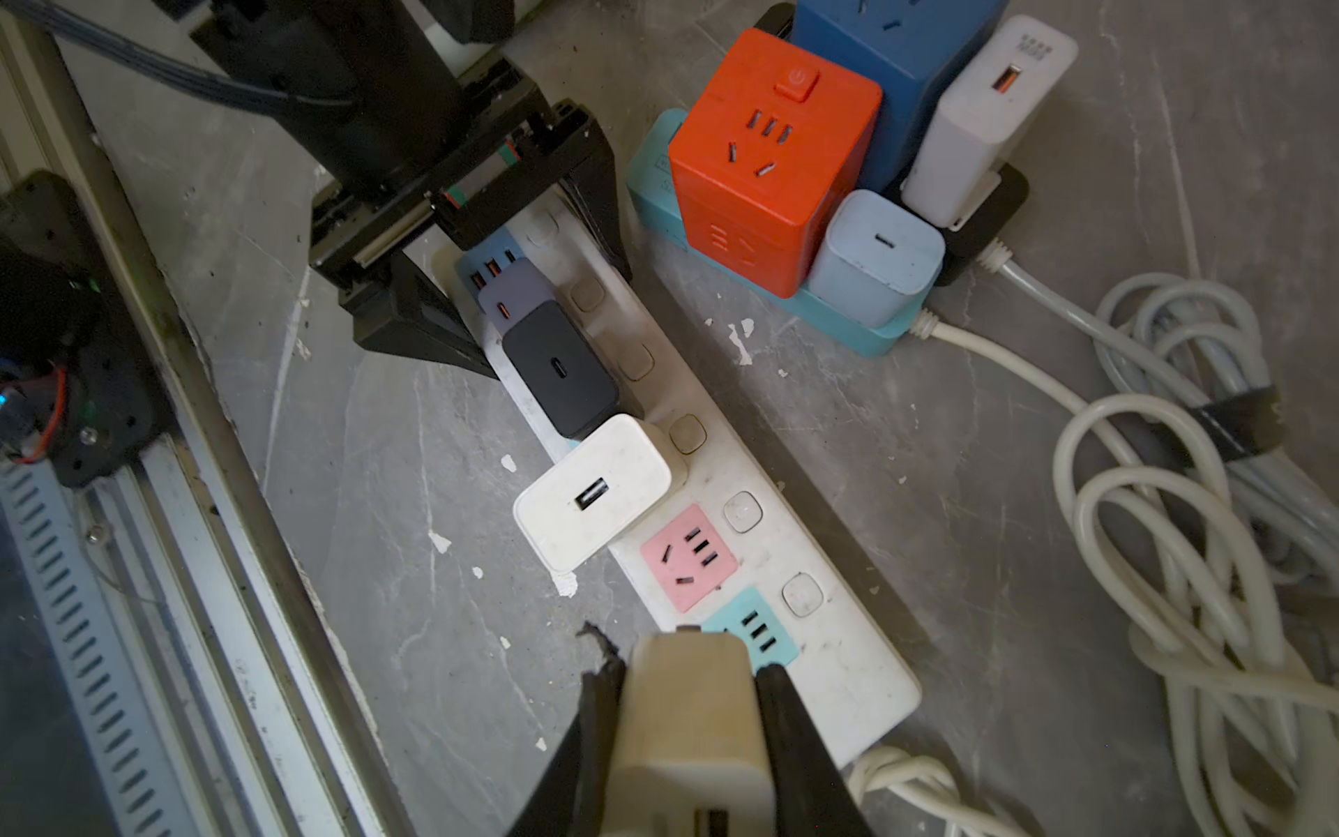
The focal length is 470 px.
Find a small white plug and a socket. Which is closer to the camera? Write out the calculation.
Small white plug: pixel (621, 472), depth: about 16.4 cm
Socket: pixel (690, 559), depth: about 21.1 cm
Depths: 16.4 < 21.1
Closer to the camera: small white plug
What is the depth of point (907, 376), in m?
0.24
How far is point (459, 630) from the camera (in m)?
0.25
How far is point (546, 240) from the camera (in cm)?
24.0
